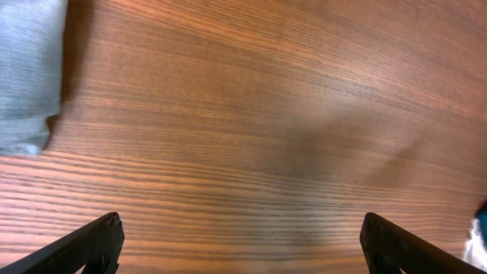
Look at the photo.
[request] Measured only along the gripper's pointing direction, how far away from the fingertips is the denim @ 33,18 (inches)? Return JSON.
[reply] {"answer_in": 4}
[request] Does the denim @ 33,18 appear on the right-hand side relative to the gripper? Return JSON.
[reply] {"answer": false}
